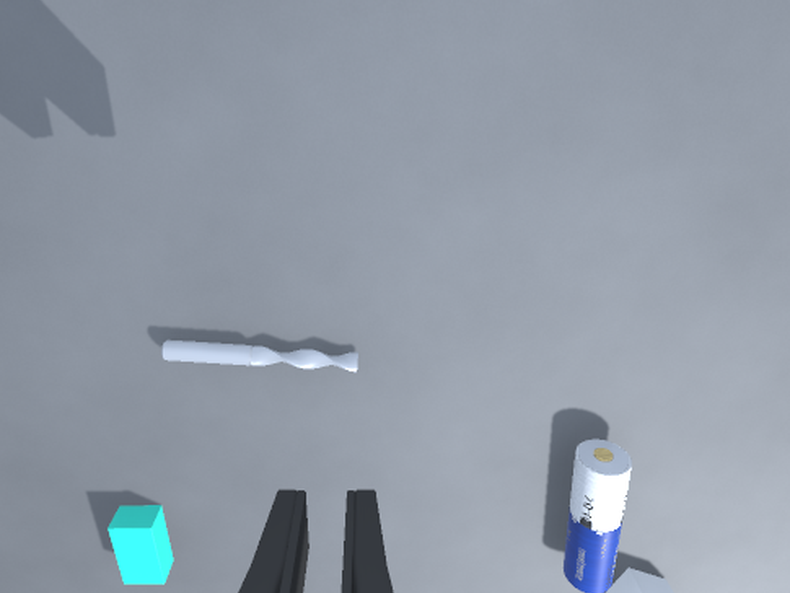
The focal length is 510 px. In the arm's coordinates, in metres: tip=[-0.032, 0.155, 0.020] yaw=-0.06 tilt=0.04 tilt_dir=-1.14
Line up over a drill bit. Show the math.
Drill bit: at (253, 355)
Where the gripper would land: (340, 341)
Error right in the image ≈ -0.033 m
Error up in the image ≈ -0.003 m
Image right, in the arm's axes = (cos(yaw), sin(yaw)) = (cos(-0.06), sin(-0.06)) = (0.998, -0.060)
Image up, in the arm's axes = (-sin(yaw), cos(yaw)) = (0.060, 0.998)
Move = error right × image right + error up × image up = -0.033 × (0.998, -0.060) + (-0.003) × (0.060, 0.998) = (-0.033, -0.001) m
Target = tip + move = (-0.032, 0.155) + (-0.033, -0.001) = (-0.065, 0.154) m
Distance to move = √((-0.033)² + (-0.001)²) = 0.033 m
Lined up before the move (within 0.02 m)? 0.033 ≥ 0.02, so no
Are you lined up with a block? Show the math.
Block: at (140, 544)
Where the gripper would land: (340, 341)
Error right in the image ≈ -0.088 m
Error up in the image ≈ -0.092 m
Image right, in the arm's axes = (cos(yaw), sin(yaw)) = (cos(-0.06), sin(-0.06)) = (0.998, -0.060)
Image up, in the arm's axes = (-sin(yaw), cos(yaw)) = (0.060, 0.998)
Move = error right × image right + error up × image up = -0.088 × (0.998, -0.060) + (-0.092) × (0.060, 0.998) = (-0.093, -0.087) m
Target = tip + move = (-0.032, 0.155) + (-0.093, -0.087) = (-0.125, 0.068) m
Distance to move = √((-0.093)² + (-0.087)²) = 0.127 m
Lined up (within 0.02 m)? 0.127 ≥ 0.02, so no
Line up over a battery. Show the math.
Battery: at (595, 513)
Where the gripper would land: (340, 341)
Error right in the image ≈ 0.102 m
Error up in the image ≈ -0.070 m
Image right, in the arm's axes = (cos(yaw), sin(yaw)) = (cos(-0.06), sin(-0.06)) = (0.998, -0.060)
Image up, in the arm's axes = (-sin(yaw), cos(yaw)) = (0.060, 0.998)
Move = error right × image right + error up × image up = 0.102 × (0.998, -0.060) + (-0.070) × (0.060, 0.998) = (0.098, -0.076) m
Target = tip + move = (-0.032, 0.155) + (0.098, -0.076) = (0.066, 0.079) m
Distance to move = √(0.098² + (-0.076)²) = 0.124 m
Lined up before the move (within 0.02 m)? 0.124 ≥ 0.02, so no
